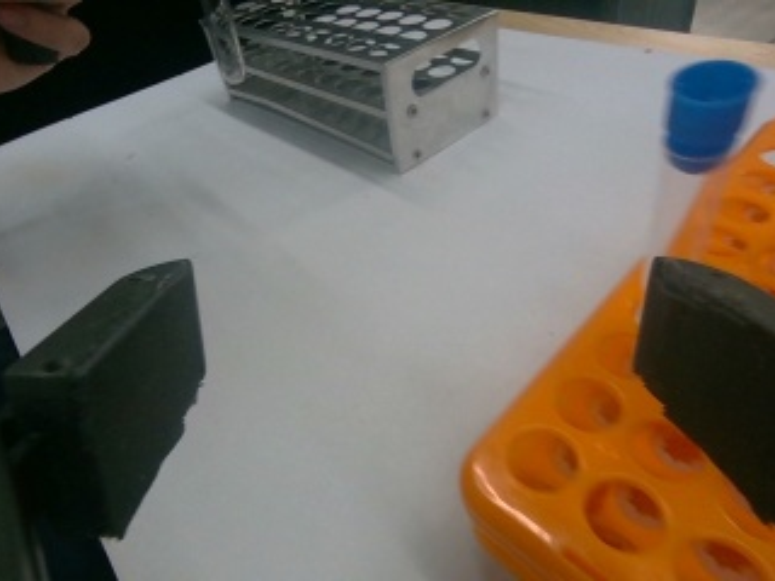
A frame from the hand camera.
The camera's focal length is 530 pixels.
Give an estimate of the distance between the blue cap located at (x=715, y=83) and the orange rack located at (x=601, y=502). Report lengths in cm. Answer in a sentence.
My estimate is 10 cm.
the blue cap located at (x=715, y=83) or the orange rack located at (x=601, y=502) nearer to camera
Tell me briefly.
The blue cap.
